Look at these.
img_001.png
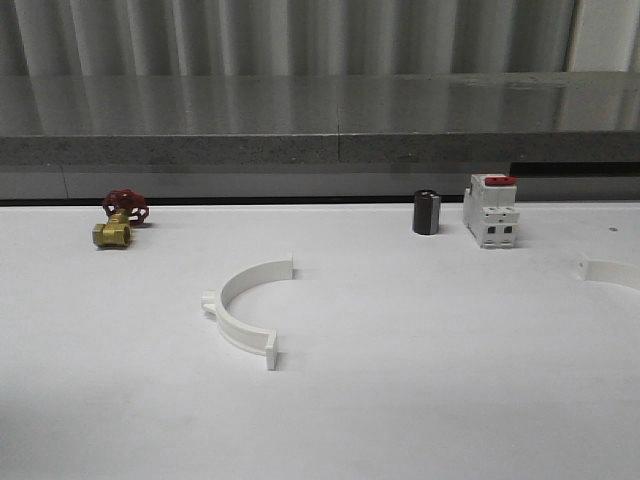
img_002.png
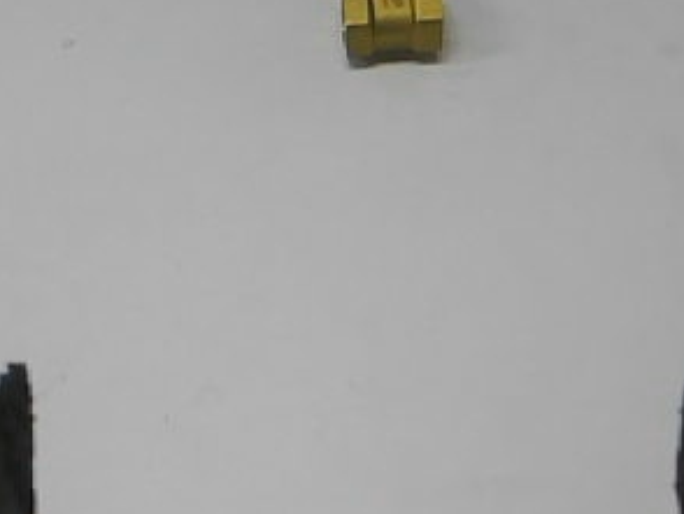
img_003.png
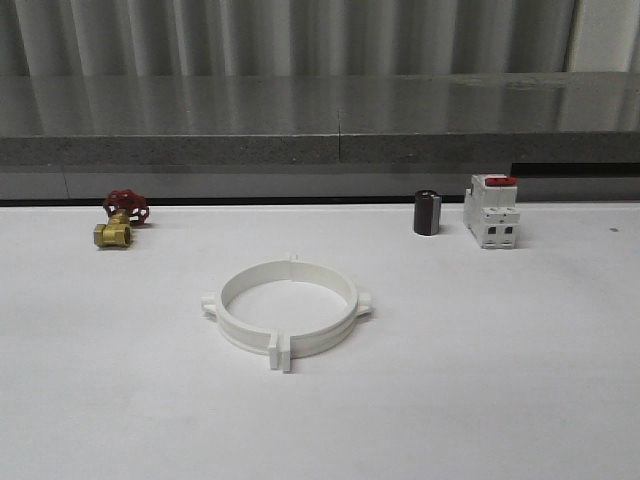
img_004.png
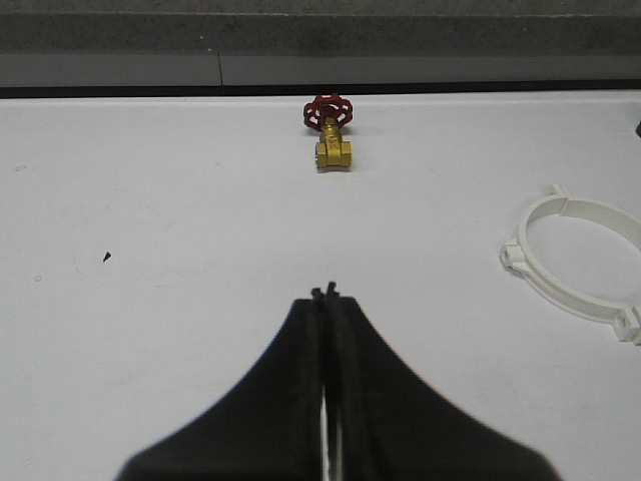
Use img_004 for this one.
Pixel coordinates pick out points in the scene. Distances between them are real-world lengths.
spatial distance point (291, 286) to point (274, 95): 11 in.
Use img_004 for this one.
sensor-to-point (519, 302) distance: 15 in.
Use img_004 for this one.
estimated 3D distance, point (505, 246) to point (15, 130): 19 in.
